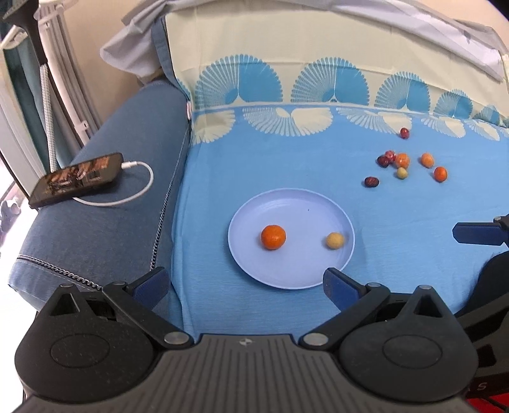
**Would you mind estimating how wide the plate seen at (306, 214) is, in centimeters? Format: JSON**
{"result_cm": 19.9}

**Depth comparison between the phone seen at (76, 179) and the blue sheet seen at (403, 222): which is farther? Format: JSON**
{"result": "blue sheet"}

